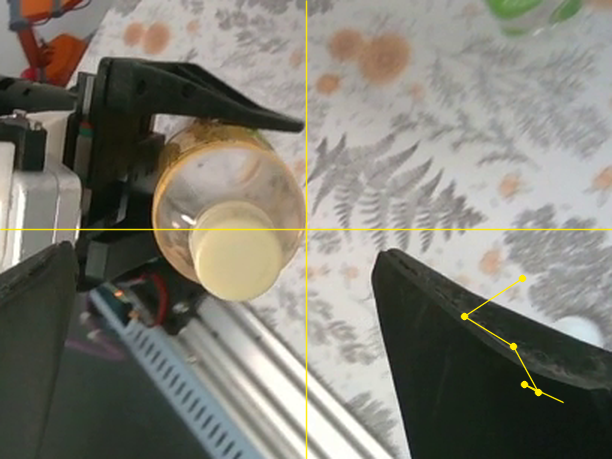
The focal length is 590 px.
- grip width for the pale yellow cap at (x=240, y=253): 3 cm
